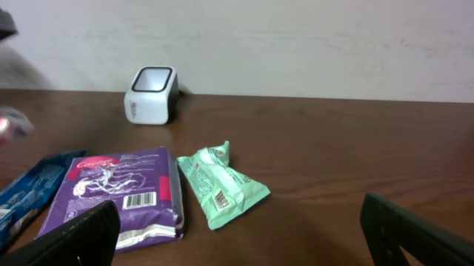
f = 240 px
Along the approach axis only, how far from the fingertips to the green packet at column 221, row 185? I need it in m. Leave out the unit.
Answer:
0.166
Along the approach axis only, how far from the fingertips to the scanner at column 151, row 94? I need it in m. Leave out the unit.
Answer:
0.377
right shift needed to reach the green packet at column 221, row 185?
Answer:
No
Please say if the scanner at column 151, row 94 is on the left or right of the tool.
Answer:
left
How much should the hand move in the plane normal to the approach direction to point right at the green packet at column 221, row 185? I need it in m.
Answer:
0.017 left, then 0.108 down
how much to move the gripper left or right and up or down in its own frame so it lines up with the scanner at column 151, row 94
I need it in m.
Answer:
0.163 left, then 0.055 down
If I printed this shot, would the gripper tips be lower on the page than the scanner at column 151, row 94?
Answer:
Yes
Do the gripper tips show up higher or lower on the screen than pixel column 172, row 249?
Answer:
Higher
